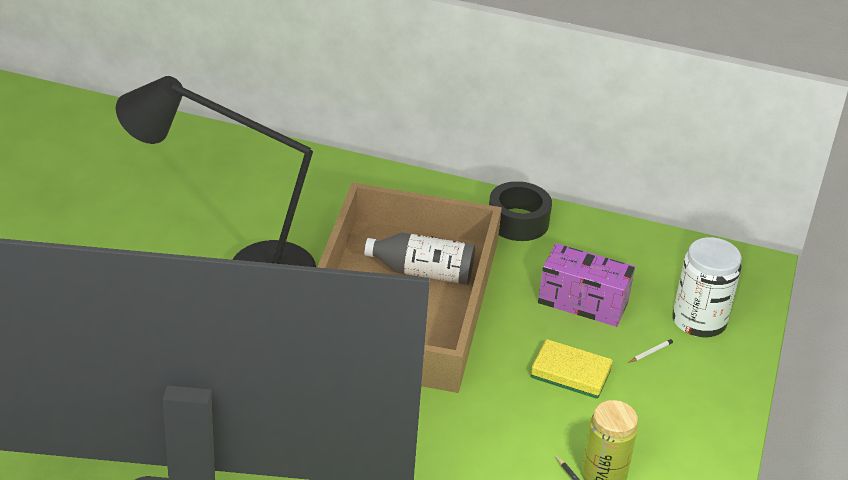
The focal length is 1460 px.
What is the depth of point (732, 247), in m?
2.297
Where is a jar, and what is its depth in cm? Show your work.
Pixel: (610, 441)
Endpoints: (587, 437), (633, 445)
Size in pixels = sqrt((633 - 587)^2 + (445 - 437)^2) = 47 px
Actual size: about 6.5 cm
Distance from the camera = focal length * actual size / size in pixels = 1460 * 6.5 / 47 = 201.9 cm
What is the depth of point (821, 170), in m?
2.532
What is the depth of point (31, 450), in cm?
188.7
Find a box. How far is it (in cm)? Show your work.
Pixel: (586, 284)
Endpoints: (542, 271), (628, 297)
Size in pixels = sqrt((628 - 542)^2 + (297 - 271)^2) = 90 px
Actual size: about 14.3 cm
Distance from the camera = focal length * actual size / size in pixels = 1460 * 14.3 / 90 = 232.0 cm
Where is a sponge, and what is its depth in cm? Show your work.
Pixel: (571, 368)
Endpoints: (537, 357), (606, 379)
Size in pixels = sqrt((606 - 537)^2 + (379 - 357)^2) = 72 px
Actual size: about 11.2 cm
Distance from the camera = focal length * actual size / size in pixels = 1460 * 11.2 / 72 = 227.1 cm
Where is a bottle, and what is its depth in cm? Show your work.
Pixel: (424, 256)
Endpoints: (365, 246), (472, 265)
Size in pixels = sqrt((472 - 365)^2 + (265 - 246)^2) = 109 px
Actual size: about 18.2 cm
Distance from the camera = focal length * actual size / size in pixels = 1460 * 18.2 / 109 = 243.8 cm
